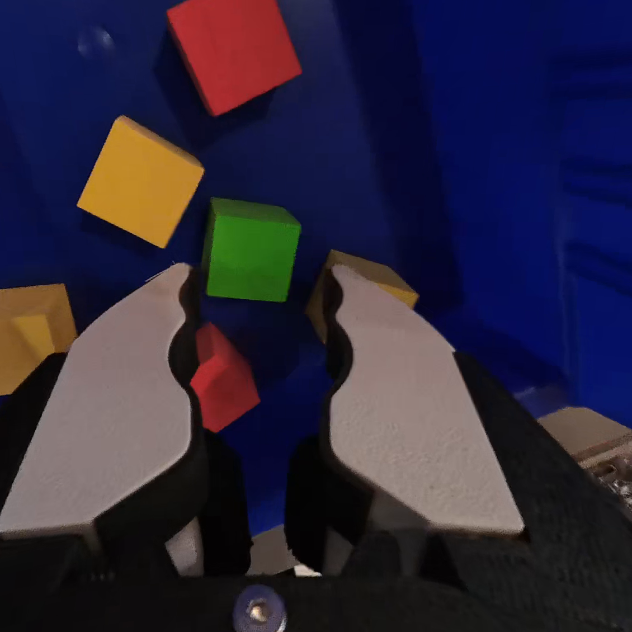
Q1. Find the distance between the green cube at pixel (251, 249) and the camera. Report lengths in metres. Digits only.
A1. 0.130

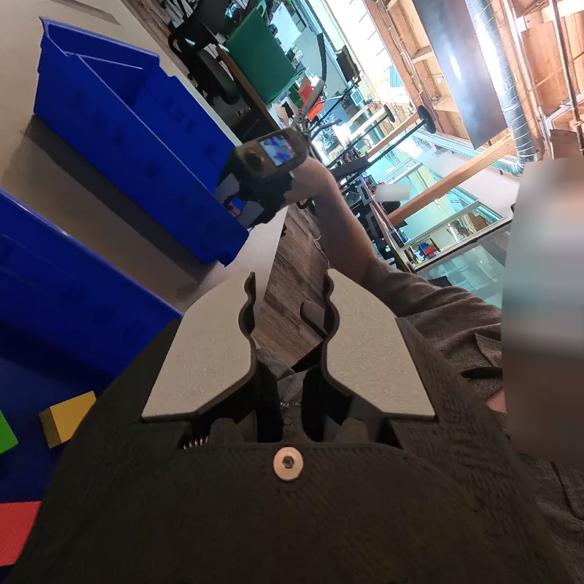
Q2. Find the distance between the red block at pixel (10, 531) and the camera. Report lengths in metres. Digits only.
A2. 0.134

